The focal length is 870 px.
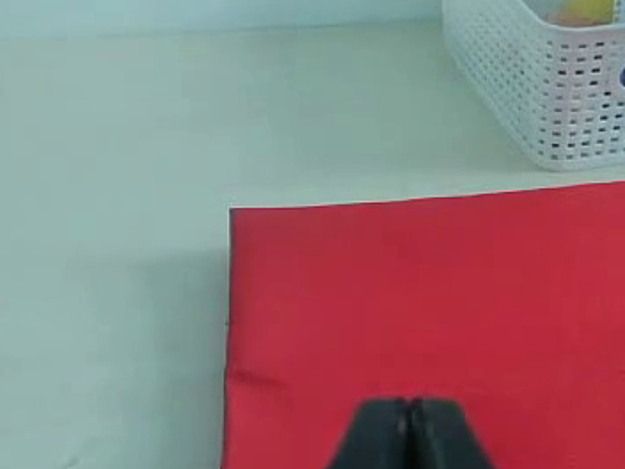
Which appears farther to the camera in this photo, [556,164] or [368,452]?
[556,164]

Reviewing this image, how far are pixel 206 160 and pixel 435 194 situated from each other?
13.6 centimetres

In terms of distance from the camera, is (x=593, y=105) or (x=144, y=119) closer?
(x=593, y=105)

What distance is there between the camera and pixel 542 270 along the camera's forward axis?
393 millimetres

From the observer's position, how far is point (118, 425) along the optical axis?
0.354m

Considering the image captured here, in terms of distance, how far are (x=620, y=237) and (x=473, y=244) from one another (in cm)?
7.2

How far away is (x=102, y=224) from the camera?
0.467 meters

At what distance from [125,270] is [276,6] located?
299mm

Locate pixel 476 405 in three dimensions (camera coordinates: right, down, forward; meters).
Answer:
(0.065, 0.068, 0.340)

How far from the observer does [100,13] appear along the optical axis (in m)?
0.657

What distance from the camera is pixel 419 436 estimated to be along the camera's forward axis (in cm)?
10.2

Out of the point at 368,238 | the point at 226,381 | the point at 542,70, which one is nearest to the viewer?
the point at 226,381

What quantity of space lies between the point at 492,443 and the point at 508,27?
258mm

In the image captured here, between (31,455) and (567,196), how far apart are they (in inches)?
10.44

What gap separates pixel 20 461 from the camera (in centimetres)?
34.3

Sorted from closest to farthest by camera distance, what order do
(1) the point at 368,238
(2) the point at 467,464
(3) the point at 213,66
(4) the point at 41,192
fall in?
(2) the point at 467,464 → (1) the point at 368,238 → (4) the point at 41,192 → (3) the point at 213,66

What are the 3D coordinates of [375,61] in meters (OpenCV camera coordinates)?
(0.045, -0.122, 0.615)

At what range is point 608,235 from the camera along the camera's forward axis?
40.7 centimetres

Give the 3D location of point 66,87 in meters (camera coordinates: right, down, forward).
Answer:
(-0.161, -0.097, 0.600)

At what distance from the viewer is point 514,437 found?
1.072ft

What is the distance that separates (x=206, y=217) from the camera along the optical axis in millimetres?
468

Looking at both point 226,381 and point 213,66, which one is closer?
point 226,381

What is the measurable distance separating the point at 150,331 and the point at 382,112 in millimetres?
227
